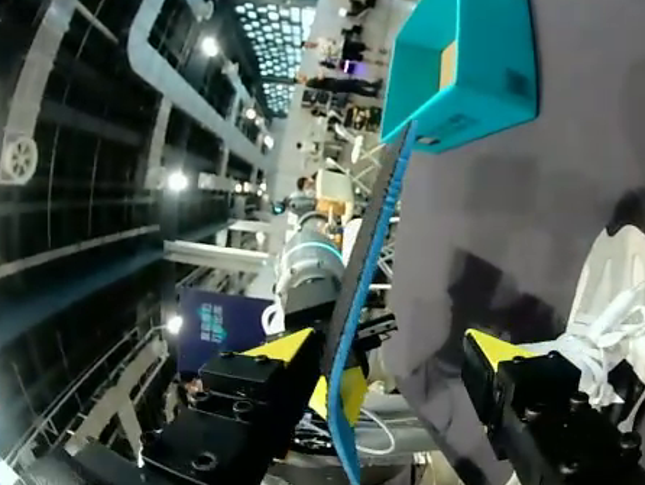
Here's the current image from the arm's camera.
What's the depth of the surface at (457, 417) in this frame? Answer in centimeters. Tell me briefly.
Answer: Relative to the camera, the surface at (457, 417) sits at a depth of 45.8 centimeters.
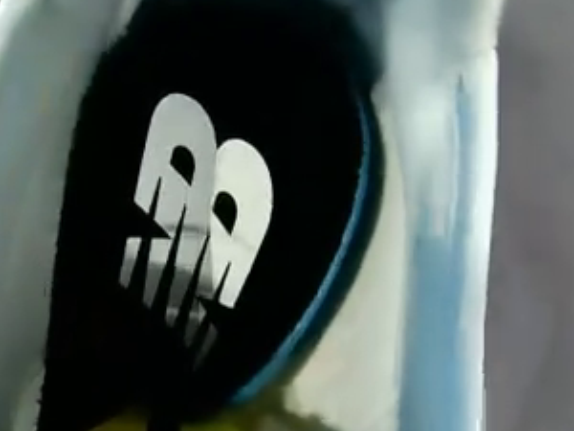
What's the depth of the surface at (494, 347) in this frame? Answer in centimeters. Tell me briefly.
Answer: Relative to the camera, the surface at (494, 347) sits at a depth of 16.7 centimeters.
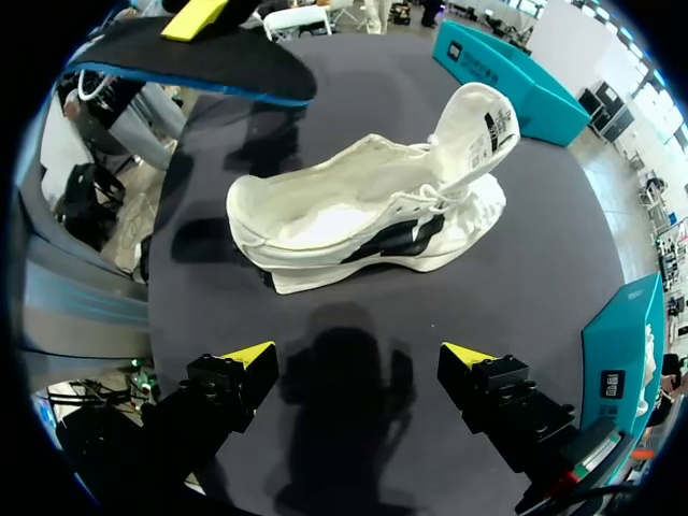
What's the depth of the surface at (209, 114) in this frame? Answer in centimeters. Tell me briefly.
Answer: Relative to the camera, the surface at (209, 114) sits at a depth of 31.3 centimeters.
